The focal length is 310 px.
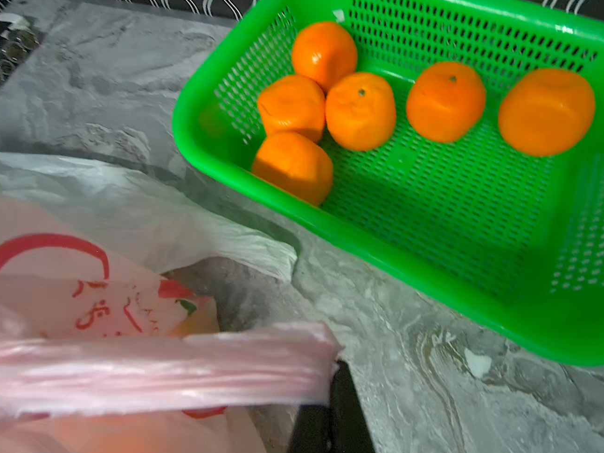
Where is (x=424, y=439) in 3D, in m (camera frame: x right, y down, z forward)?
(0.096, 0.152, 0.245)

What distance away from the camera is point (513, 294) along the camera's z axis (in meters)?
0.264

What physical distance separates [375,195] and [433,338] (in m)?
0.138

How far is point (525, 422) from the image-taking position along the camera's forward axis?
0.236 metres

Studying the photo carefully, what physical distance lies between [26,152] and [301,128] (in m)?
0.361

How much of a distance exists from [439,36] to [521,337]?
0.932 ft

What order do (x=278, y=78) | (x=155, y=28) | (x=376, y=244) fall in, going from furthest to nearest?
1. (x=155, y=28)
2. (x=278, y=78)
3. (x=376, y=244)

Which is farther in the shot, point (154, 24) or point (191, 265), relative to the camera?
point (154, 24)

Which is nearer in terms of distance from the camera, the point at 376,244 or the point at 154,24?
the point at 376,244

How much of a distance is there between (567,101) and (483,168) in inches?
3.49

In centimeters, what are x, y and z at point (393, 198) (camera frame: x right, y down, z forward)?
(9.6, -2.7, 31.6)

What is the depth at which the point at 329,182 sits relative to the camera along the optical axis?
0.287 metres

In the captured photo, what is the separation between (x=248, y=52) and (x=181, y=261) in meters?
0.204

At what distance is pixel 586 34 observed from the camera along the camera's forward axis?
240 millimetres

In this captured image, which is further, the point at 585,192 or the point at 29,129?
the point at 29,129

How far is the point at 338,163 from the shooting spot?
1.121 ft

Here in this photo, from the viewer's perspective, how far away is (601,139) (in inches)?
10.40

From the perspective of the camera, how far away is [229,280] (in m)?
0.319

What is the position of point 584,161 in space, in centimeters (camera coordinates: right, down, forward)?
(28.0, -6.0, 27.9)

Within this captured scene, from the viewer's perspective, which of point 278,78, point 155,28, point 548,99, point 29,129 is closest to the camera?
point 548,99

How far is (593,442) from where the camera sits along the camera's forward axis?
8.85 inches

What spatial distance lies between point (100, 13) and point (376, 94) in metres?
0.495

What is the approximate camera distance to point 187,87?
0.944 ft
